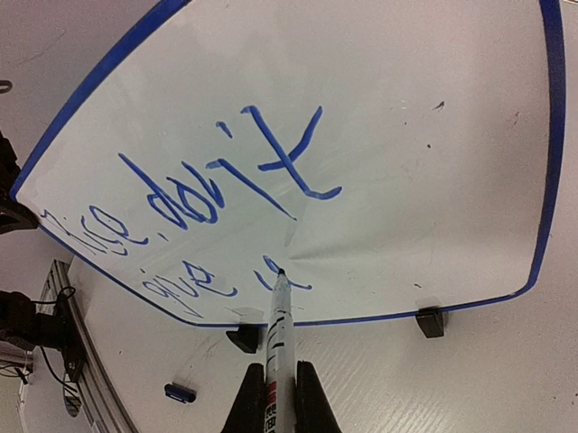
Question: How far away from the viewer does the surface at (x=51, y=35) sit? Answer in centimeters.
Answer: The surface at (x=51, y=35) sits about 40.8 centimeters away.

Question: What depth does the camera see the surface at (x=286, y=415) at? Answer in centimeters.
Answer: Approximately 7.3 centimeters.

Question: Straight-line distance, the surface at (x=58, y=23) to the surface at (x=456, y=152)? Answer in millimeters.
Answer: That's roughly 676 millimeters.

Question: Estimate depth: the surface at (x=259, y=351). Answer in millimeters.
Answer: 262 millimeters, roughly.

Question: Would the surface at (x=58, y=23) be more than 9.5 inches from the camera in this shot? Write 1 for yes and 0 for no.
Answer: 1

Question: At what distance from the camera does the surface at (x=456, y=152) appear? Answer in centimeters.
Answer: Approximately 8.8 centimeters.

